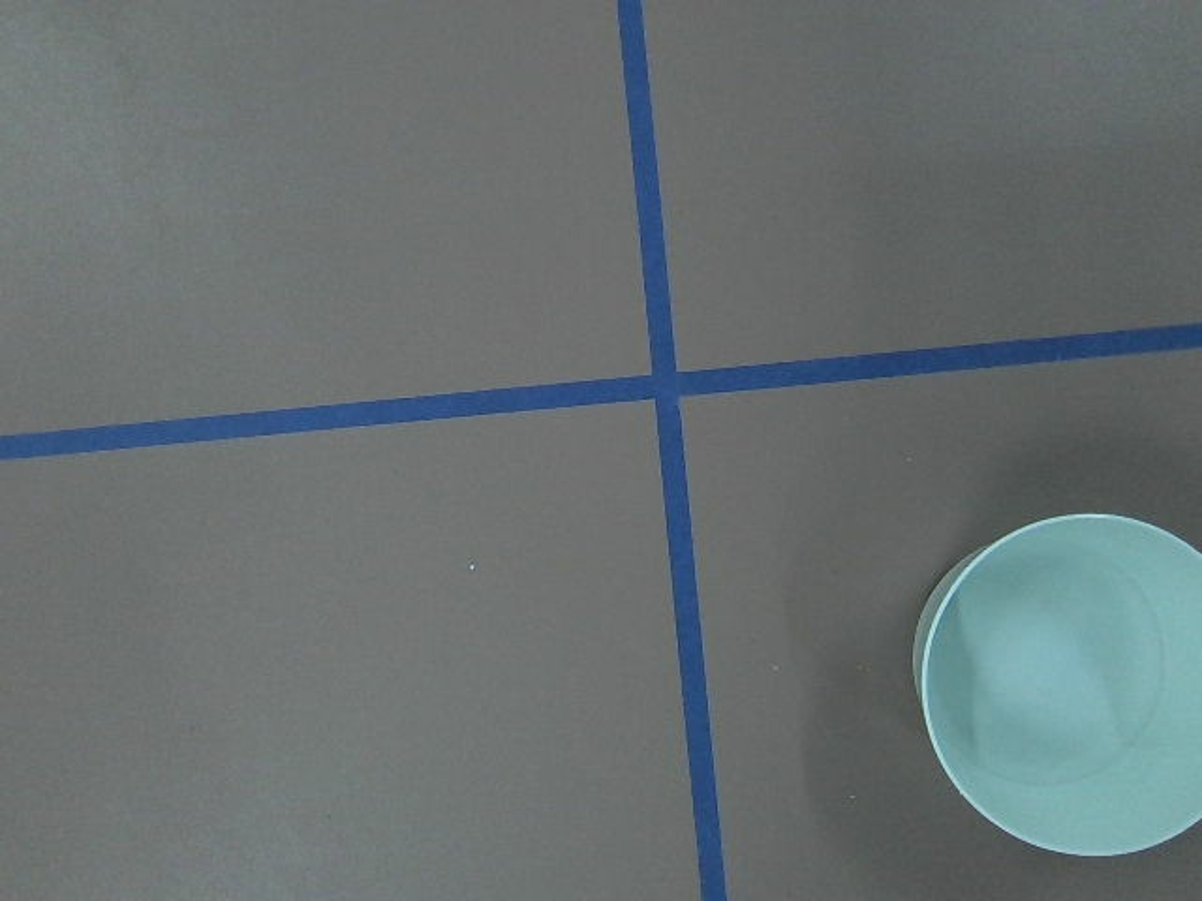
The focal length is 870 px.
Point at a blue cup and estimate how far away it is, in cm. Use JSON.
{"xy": [1058, 642], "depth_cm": 35.0}
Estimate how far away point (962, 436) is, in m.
0.36
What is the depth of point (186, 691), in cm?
36.2
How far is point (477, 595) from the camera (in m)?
0.36
